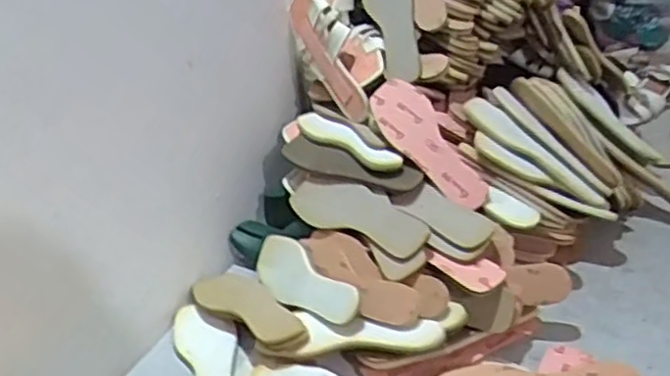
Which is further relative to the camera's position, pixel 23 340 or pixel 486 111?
pixel 486 111

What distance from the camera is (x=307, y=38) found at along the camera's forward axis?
107.0 centimetres

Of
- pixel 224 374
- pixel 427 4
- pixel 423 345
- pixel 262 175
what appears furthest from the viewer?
pixel 262 175

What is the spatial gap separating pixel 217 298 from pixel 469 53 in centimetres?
51.8

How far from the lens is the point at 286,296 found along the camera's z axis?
963 millimetres

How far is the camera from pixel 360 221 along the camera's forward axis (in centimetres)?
94.4

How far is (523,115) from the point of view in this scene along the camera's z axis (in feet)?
3.383

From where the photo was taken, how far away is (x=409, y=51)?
1.037 metres

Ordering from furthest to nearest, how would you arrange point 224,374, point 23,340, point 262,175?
1. point 262,175
2. point 224,374
3. point 23,340

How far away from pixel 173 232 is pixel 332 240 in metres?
0.254

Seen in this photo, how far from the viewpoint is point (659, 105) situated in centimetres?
123.8

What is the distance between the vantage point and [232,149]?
111.0cm

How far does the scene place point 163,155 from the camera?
1030 millimetres

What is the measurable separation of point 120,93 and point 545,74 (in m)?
0.683

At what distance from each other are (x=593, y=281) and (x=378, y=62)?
0.441 meters

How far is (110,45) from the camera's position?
36.81 inches

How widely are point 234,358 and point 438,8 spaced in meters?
0.572

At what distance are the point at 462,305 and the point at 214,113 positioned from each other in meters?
0.483

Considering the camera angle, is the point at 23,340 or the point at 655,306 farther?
the point at 655,306

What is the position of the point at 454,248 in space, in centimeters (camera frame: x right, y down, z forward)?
(15.2, 7.6, 87.7)

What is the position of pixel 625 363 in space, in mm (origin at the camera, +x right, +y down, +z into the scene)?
(339, 205, 808)

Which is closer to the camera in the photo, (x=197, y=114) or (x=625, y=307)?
(x=625, y=307)

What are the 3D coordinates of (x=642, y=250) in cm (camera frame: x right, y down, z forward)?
(43.7, 8.8, 98.4)
